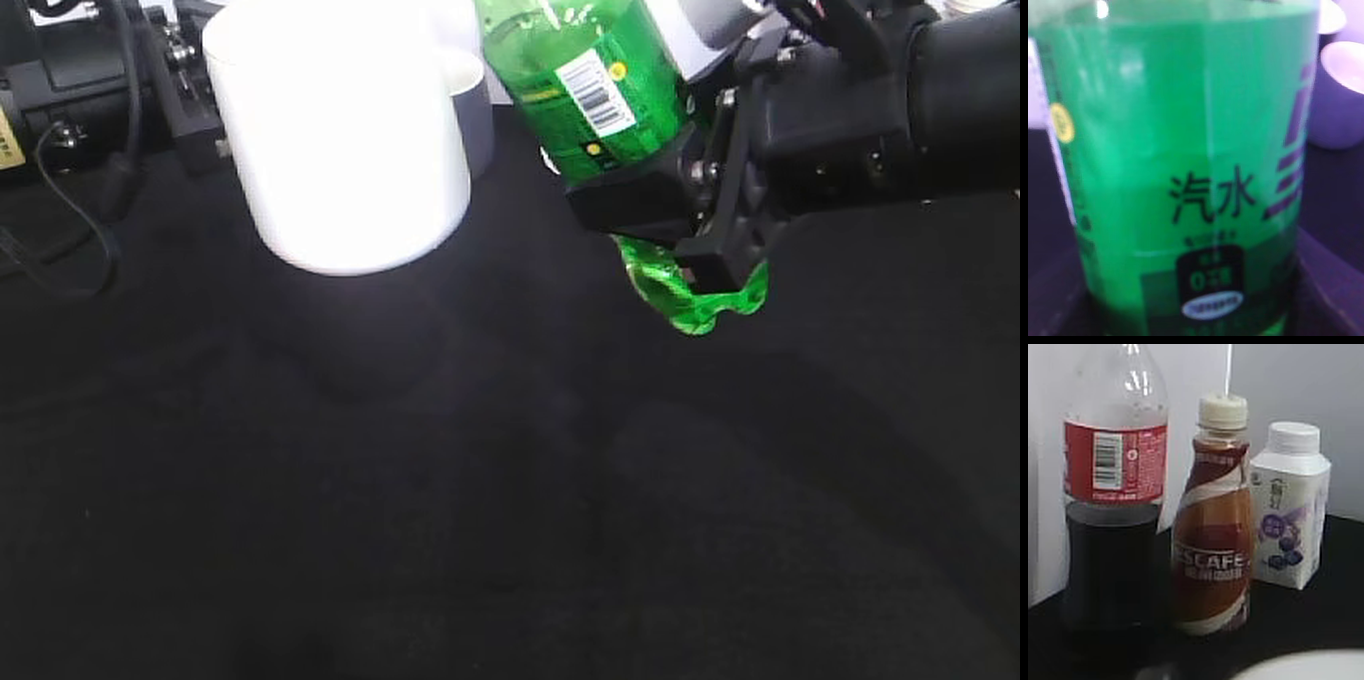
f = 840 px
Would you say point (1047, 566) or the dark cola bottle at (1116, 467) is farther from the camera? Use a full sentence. Of point (1047, 566) and the dark cola bottle at (1116, 467), the more distant from the viewpoint is point (1047, 566).
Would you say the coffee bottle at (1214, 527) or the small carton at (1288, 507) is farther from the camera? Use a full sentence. Of the coffee bottle at (1214, 527) and the small carton at (1288, 507), the more distant from the viewpoint is the small carton.
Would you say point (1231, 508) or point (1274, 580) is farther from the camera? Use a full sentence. Of point (1231, 508) and point (1274, 580), the more distant from the viewpoint is point (1274, 580).
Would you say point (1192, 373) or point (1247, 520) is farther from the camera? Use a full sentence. Of point (1192, 373) and point (1247, 520), the more distant from the viewpoint is point (1192, 373).
